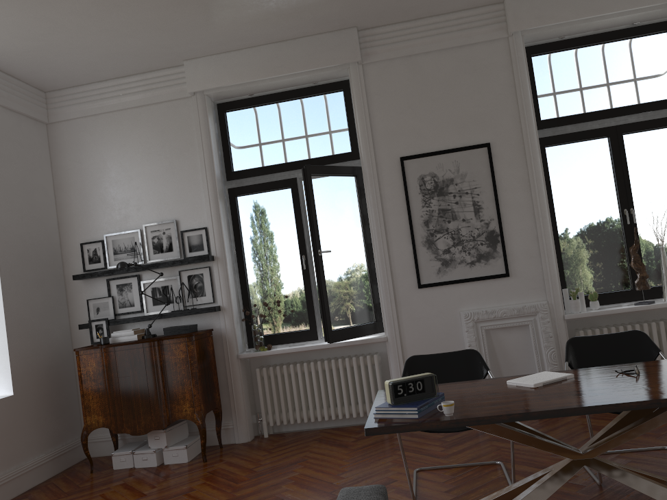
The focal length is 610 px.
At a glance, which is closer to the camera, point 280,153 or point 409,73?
point 409,73

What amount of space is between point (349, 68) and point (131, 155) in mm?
2498

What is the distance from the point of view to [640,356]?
14.1 feet

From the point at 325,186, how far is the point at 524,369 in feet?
8.64

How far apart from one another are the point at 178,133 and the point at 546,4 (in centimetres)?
387

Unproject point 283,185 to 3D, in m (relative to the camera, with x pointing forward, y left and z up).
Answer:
(6.53, 0.54, 0.69)

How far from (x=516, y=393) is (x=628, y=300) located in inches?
128

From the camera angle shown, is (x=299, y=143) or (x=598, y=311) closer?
(x=598, y=311)

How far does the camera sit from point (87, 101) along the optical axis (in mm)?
6580

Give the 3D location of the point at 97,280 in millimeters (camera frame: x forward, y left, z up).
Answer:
(6516, 2537, -328)

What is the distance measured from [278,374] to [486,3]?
167 inches

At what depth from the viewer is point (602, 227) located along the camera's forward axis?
239 inches

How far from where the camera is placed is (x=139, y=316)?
625 cm

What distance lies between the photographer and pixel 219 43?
6.03 meters

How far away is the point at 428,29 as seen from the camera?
6.07 meters

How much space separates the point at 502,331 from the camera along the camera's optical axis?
5894mm

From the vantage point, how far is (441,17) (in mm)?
6048

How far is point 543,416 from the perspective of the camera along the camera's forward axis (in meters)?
2.89

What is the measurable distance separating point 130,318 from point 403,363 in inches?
112

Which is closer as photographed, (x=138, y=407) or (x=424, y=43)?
(x=138, y=407)

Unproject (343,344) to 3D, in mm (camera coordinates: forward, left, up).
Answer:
(6077, -103, -952)

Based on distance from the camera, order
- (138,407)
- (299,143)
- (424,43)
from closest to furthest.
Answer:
(138,407), (424,43), (299,143)

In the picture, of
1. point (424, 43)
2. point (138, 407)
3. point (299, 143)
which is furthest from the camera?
point (299, 143)
